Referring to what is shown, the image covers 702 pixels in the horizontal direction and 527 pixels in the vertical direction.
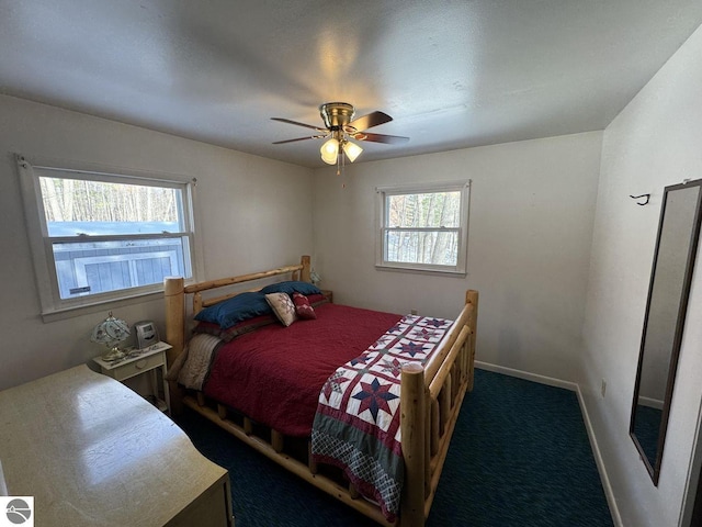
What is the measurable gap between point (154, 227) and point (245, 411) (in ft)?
5.92

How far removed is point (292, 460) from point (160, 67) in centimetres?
242

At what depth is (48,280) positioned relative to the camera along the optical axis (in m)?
1.96

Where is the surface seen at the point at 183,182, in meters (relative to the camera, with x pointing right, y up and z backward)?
(-1.59, 0.77, -2.69)

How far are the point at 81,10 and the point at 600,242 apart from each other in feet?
11.3

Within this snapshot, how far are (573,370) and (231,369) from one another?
3.21 metres

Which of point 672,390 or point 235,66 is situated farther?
point 235,66

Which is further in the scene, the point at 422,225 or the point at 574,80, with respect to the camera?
the point at 422,225

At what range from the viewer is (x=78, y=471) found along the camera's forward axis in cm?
109

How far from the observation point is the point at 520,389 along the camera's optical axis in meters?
2.86

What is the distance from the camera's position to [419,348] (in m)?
2.16

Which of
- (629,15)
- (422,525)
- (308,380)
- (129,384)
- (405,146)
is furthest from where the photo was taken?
(405,146)

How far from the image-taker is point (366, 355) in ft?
6.77

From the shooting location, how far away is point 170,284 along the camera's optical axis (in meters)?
2.37

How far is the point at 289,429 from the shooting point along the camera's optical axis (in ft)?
5.80

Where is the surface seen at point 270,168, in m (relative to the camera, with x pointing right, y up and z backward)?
(-1.00, 1.18, -3.51)

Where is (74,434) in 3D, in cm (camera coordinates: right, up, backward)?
(-128, -79, -130)

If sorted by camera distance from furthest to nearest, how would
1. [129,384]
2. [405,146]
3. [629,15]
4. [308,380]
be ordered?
[405,146] → [129,384] → [308,380] → [629,15]

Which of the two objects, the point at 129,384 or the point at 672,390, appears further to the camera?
the point at 129,384

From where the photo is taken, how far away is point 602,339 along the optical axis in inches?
83.2

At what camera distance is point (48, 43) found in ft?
4.09

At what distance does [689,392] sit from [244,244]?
11.2 feet

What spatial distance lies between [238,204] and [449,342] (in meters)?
2.60
